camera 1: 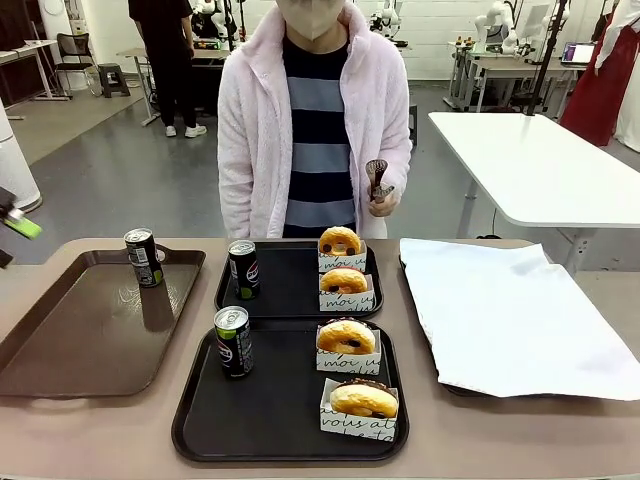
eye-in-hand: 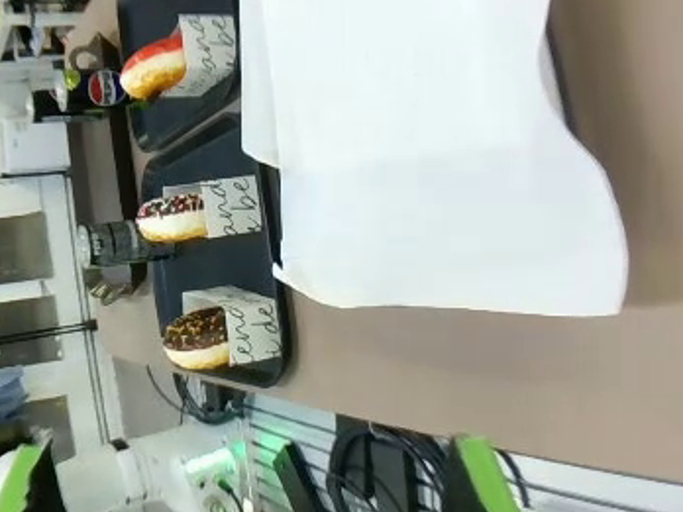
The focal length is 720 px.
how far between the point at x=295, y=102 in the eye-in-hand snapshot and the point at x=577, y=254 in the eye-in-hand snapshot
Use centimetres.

23.4 cm

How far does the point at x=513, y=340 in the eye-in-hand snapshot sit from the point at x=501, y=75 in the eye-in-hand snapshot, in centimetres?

15.0 cm

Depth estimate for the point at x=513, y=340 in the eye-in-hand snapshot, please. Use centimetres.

40.2 cm

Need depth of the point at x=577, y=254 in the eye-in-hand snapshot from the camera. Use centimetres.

31.6 cm

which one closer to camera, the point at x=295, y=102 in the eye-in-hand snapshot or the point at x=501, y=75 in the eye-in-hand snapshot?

the point at x=501, y=75 in the eye-in-hand snapshot

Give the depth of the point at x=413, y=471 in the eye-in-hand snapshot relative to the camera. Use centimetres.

57.5 cm

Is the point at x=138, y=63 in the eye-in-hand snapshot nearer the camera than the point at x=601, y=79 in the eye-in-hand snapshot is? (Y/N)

N

